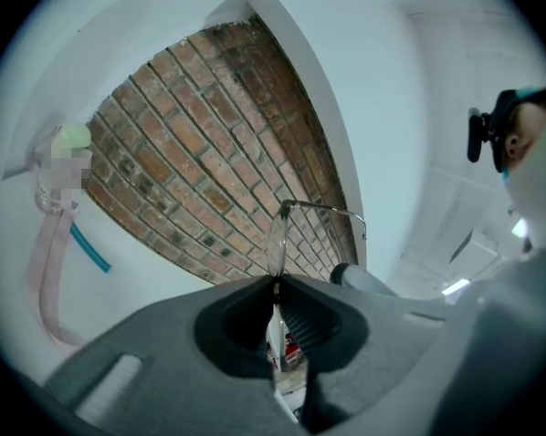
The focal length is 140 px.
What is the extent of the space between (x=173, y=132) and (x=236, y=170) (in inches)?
7.60

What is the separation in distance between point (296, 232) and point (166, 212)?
19.38 inches

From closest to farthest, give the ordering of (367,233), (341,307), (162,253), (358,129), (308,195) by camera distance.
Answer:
(341,307) < (358,129) < (162,253) < (308,195) < (367,233)

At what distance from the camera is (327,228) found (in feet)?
2.36

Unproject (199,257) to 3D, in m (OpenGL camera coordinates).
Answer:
(-0.250, -0.137, -0.434)

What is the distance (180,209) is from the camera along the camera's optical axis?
346mm

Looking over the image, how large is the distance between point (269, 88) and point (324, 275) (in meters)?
1.12

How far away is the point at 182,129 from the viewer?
269 mm

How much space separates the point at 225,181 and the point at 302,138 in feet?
0.99

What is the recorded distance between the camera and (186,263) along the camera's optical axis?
0.42 metres

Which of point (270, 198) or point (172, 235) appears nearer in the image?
point (172, 235)

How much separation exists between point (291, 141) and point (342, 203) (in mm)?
455

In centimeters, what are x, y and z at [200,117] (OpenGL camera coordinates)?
(-18.6, 25.2, -27.5)

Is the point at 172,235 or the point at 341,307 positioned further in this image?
the point at 172,235

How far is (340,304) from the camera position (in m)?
0.06

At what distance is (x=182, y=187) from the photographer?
12.87 inches

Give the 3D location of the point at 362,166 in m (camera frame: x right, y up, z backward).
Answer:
(0.306, 0.174, -0.397)

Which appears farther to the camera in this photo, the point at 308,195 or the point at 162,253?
the point at 308,195

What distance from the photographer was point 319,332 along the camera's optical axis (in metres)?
0.07

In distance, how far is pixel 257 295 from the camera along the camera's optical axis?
8.5 centimetres

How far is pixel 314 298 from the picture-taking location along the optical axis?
69 millimetres

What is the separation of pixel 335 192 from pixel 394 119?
41.7cm

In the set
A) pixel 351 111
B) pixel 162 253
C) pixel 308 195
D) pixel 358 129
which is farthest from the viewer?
pixel 308 195
